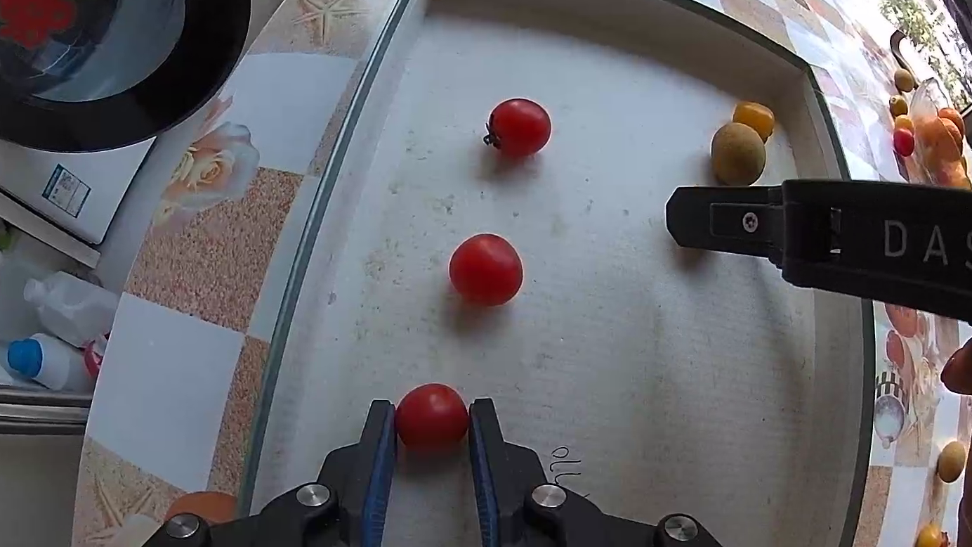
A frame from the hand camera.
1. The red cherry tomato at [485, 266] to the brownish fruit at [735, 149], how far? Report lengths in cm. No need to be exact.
12
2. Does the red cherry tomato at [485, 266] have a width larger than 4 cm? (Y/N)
N
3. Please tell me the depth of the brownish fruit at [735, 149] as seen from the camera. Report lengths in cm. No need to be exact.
13
